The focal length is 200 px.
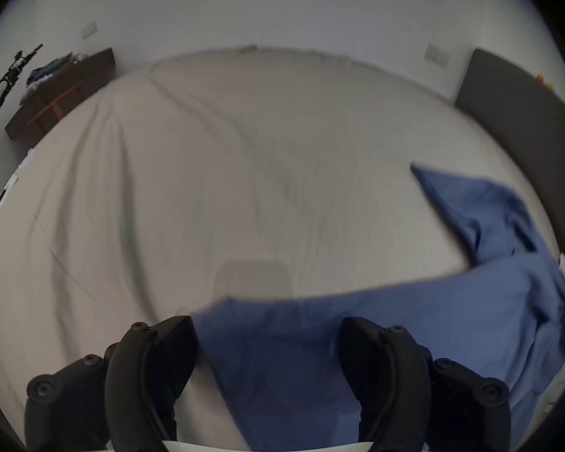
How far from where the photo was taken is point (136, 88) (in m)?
0.304

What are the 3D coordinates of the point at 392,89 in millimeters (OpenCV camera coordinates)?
(295, -360, 384)

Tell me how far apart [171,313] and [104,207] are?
0.380ft

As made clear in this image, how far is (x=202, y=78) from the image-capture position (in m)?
0.297

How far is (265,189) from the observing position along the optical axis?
140 mm

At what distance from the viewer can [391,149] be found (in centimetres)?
19.4

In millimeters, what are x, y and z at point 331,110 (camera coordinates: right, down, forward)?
(68, -157, 232)

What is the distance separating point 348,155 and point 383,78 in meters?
0.559

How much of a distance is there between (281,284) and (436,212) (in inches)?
6.22

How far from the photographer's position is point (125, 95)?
28.0 centimetres

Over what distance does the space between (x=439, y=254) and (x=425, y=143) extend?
195mm

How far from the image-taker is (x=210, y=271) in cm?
10.4

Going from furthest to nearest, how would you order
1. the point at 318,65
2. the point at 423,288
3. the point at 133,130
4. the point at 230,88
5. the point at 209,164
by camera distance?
the point at 318,65 > the point at 230,88 > the point at 133,130 > the point at 209,164 > the point at 423,288

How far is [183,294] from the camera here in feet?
0.312

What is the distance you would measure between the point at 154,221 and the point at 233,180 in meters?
0.066

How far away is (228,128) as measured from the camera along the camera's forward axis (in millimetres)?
185

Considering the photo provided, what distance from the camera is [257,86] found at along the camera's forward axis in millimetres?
267

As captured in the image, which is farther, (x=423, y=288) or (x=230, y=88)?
(x=230, y=88)

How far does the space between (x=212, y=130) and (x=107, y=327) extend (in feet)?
0.643

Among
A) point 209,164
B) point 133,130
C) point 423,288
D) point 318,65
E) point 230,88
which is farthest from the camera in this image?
point 318,65

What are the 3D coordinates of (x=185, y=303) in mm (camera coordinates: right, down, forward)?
(-53, 43, 93)

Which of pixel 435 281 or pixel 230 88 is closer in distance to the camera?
pixel 435 281

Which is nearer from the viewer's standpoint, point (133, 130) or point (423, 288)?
point (423, 288)
